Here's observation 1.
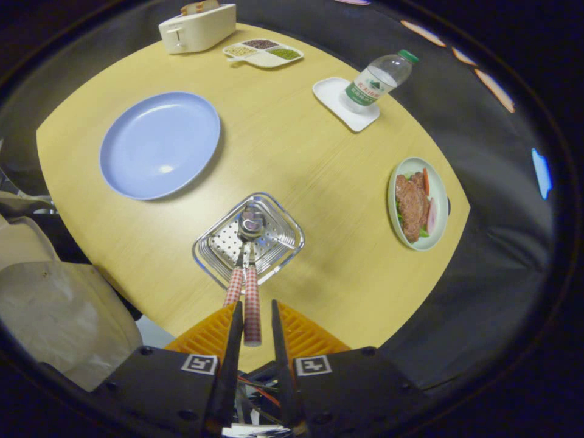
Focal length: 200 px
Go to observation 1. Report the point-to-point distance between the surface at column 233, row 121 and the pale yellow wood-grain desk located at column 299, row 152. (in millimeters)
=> I'd say 126 millimeters.
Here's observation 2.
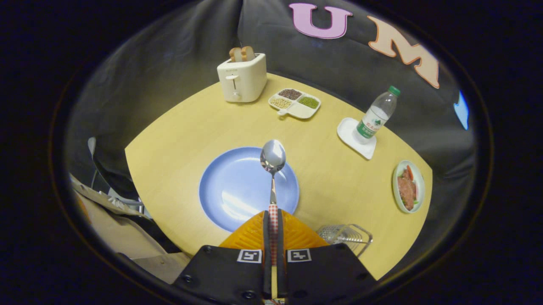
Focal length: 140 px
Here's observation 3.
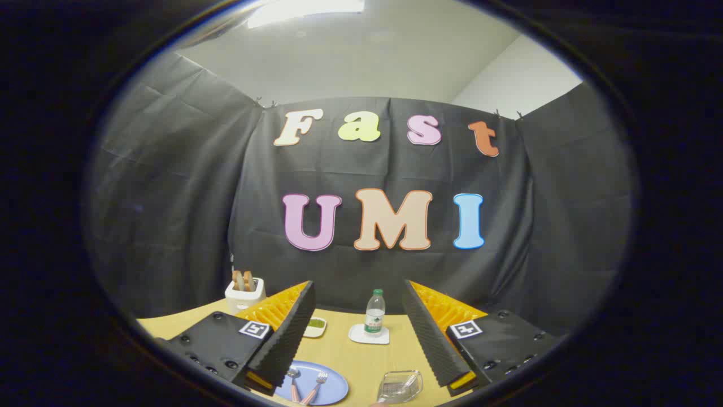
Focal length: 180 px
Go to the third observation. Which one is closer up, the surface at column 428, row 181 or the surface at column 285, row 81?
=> The surface at column 428, row 181 sits closer.
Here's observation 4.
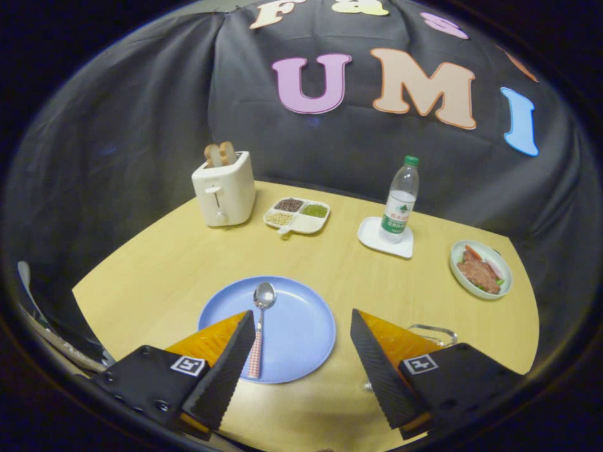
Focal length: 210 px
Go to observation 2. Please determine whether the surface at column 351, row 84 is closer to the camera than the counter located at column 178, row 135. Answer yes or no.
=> no
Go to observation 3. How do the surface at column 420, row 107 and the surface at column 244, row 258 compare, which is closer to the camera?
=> Closer: the surface at column 244, row 258
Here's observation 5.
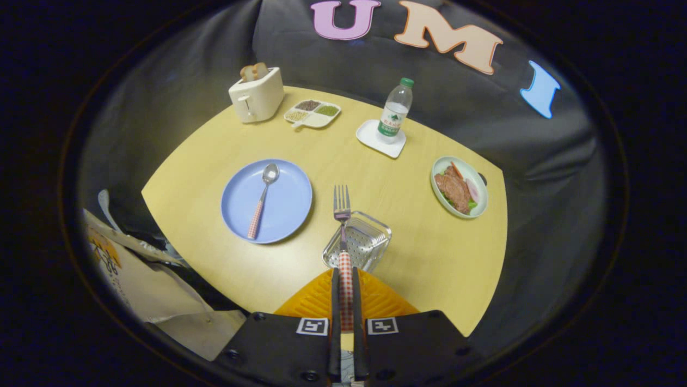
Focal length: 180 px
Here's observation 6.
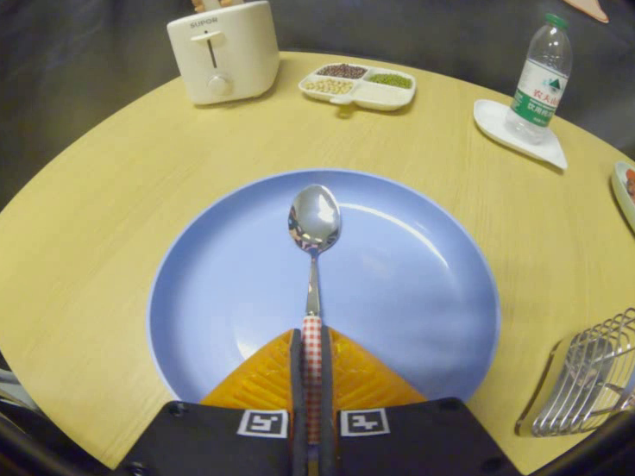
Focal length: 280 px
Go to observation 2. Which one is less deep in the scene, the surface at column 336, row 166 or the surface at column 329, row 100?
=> The surface at column 336, row 166 is in front.
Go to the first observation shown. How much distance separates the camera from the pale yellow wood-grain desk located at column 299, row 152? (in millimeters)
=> Estimated at 312 millimeters.
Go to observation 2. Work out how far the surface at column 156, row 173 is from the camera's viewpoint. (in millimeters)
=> I'd say 300 millimeters.
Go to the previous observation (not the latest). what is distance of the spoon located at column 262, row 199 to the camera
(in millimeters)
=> 361 millimeters or so.
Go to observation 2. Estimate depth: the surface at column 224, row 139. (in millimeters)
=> Roughly 363 millimeters from the viewpoint.
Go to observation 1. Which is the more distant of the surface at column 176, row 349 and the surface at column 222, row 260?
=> Probably the surface at column 222, row 260.
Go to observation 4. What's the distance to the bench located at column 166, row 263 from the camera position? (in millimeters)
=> Roughly 405 millimeters from the viewpoint.
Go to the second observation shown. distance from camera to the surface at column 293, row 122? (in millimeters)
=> Depth: 402 millimeters.
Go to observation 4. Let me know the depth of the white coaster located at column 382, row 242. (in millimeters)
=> The white coaster located at column 382, row 242 sits about 463 millimeters away.
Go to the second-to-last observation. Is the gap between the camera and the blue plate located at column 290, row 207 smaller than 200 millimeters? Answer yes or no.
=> no
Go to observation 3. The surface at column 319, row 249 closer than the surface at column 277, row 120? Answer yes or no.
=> yes
